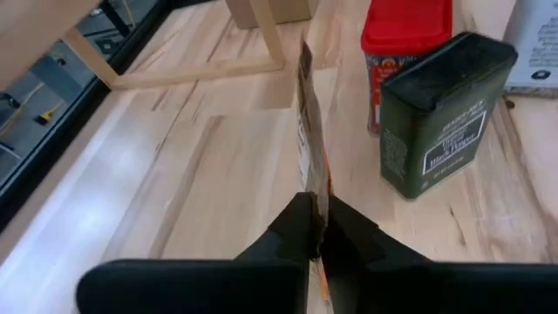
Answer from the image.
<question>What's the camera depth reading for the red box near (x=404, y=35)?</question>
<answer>~15.7 centimetres.</answer>
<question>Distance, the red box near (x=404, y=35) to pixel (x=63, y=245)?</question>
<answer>~32.4 centimetres.</answer>
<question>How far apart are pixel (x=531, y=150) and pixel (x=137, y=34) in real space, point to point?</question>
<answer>~53.7 centimetres.</answer>
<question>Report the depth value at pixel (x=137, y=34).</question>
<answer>~46.9 centimetres.</answer>
